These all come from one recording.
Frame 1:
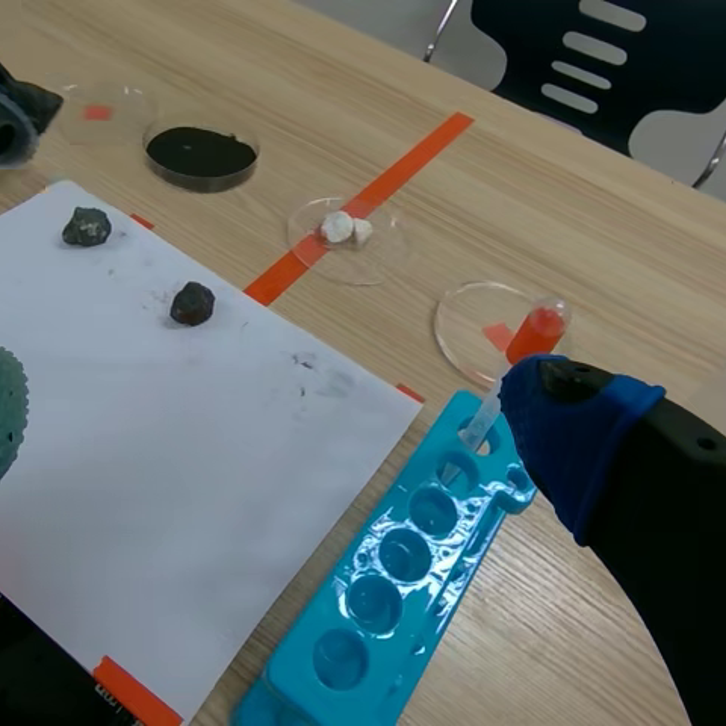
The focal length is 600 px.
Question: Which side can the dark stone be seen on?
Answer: Left

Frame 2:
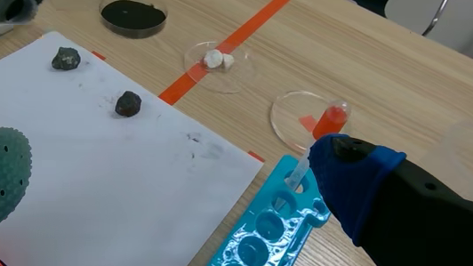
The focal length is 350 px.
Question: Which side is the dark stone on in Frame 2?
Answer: Left

